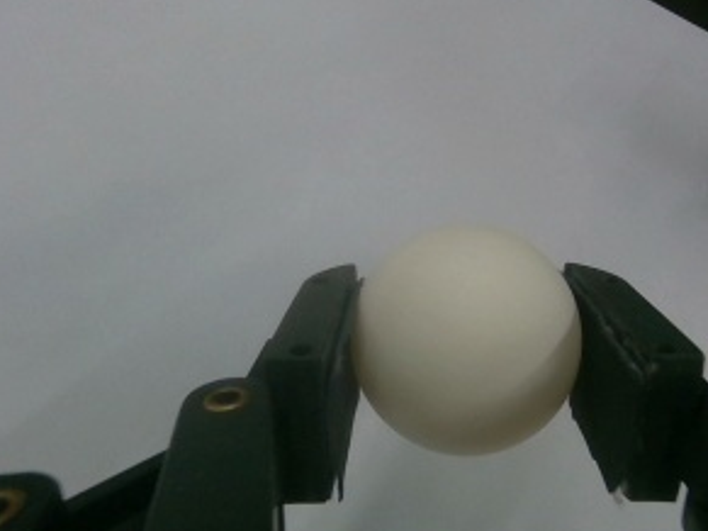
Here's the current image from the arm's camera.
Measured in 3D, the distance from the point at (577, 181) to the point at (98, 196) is 22 centimetres.
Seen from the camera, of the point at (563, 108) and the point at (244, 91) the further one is the point at (563, 108).
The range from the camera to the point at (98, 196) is 21 centimetres.
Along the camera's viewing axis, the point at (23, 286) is 18 centimetres out.
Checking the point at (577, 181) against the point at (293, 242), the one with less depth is the point at (293, 242).
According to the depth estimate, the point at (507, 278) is 7 centimetres from the camera.
